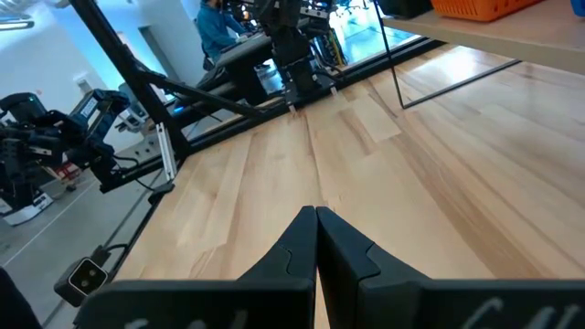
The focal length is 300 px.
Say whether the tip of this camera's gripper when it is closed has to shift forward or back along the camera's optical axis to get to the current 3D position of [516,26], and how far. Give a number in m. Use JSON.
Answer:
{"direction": "forward", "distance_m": 0.085}

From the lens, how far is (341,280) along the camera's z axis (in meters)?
0.071

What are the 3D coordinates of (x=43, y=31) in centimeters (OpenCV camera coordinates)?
(-355.9, -194.7, 421.2)

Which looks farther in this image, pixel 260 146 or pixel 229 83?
pixel 229 83

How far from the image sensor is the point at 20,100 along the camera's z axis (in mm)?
655

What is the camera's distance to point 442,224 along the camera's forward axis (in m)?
0.275

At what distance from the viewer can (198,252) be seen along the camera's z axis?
0.403m

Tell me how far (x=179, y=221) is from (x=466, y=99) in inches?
19.49

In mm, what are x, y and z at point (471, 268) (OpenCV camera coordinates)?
(142, 80, 231)

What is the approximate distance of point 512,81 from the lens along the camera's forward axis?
1.390 feet

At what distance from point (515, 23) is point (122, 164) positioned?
0.992m

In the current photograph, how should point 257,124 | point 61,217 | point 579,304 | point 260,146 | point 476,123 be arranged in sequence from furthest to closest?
point 61,217, point 257,124, point 260,146, point 476,123, point 579,304

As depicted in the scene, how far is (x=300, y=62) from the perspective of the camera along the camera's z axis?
2.267 ft

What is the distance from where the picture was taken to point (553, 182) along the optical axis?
26.2 centimetres

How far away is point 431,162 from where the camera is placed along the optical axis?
1.162 ft

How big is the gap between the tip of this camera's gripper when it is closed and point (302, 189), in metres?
0.316

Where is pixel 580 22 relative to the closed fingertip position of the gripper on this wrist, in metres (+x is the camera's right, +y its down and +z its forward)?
(0.149, -0.098, 0.053)

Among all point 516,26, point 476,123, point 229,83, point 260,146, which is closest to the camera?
point 516,26

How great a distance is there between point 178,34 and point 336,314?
5293 mm

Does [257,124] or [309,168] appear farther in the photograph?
[257,124]

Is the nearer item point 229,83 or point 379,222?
point 379,222

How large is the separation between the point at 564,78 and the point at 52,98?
5704 millimetres

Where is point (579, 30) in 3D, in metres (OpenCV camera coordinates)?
(0.153, -0.072, 0.156)

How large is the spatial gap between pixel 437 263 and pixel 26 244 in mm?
4251

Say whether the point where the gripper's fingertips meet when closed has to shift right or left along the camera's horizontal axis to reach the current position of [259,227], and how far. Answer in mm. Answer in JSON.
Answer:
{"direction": "left", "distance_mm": 53}

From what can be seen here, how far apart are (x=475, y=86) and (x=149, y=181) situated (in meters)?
0.727

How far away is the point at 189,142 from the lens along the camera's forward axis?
809 millimetres
